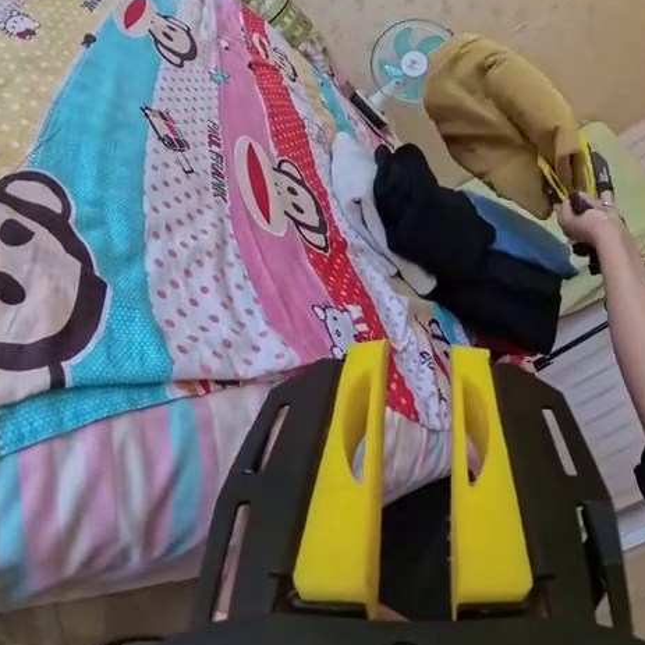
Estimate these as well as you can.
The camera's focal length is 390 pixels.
Prompt: What's the depth to pixel (563, 372), in mm? Format: JSON
Response: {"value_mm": 2163}

Prompt: What's the depth to pixel (140, 489), in mm? Format: JSON
Response: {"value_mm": 202}

Prompt: What's the depth to pixel (188, 357), in mm? Format: JSON
Response: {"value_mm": 259}

Prompt: What's the depth to pixel (123, 188), in mm? Format: JSON
Response: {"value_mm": 324}

Prompt: What's the depth to pixel (151, 272), in mm? Format: JSON
Response: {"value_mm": 294}

Prompt: What's the depth to pixel (622, 67), in mm? Format: JSON
Response: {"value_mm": 1639}

Prompt: how far is it pixel (622, 67) to pixel (563, 372)
Use mm. Format: JSON
Response: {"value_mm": 2018}

Prompt: Estimate depth: pixel (135, 311). Use mm. Format: JSON
Response: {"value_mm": 255}

